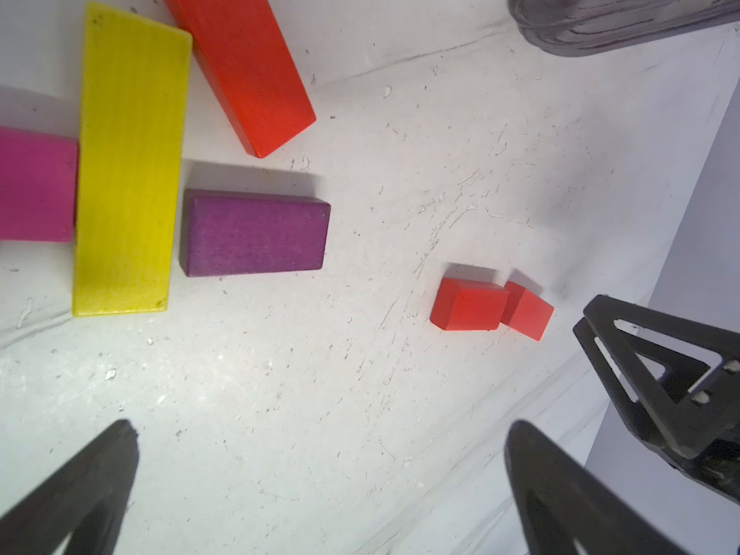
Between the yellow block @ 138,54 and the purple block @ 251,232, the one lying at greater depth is the purple block.
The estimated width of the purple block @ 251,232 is 1.2 inches.
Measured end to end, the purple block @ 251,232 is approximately 2.2 inches.
